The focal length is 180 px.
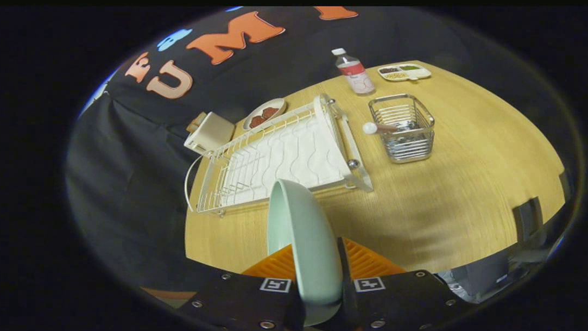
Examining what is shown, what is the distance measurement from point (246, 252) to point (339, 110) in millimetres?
449

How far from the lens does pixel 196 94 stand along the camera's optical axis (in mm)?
753

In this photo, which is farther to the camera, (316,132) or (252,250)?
(316,132)

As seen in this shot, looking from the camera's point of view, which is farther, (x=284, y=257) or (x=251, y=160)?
(x=251, y=160)

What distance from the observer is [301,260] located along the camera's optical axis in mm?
80

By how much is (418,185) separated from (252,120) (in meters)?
0.62

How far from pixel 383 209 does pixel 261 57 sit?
2.470ft

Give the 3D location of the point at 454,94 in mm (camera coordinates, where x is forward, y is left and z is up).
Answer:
(258, -367, 211)

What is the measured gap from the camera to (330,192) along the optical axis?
0.34 m

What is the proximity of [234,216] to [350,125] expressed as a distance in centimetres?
41.2

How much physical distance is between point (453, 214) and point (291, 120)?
49.7cm

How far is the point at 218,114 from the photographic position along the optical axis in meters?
0.88

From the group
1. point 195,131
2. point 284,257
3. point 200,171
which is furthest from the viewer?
point 200,171

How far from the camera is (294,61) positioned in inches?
24.37

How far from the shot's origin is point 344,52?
339mm

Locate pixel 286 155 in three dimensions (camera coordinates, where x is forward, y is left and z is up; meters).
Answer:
(0.456, 0.020, 0.031)

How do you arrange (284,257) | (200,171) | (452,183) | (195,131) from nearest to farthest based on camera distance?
(284,257)
(452,183)
(195,131)
(200,171)

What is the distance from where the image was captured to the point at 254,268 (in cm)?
9.0

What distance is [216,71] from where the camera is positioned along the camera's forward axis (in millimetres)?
651

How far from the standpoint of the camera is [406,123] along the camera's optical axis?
0.994 ft

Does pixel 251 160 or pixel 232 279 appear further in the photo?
pixel 251 160

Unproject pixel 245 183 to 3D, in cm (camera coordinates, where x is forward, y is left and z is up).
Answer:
(49.2, 13.9, -5.8)

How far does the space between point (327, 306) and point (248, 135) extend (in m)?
0.50
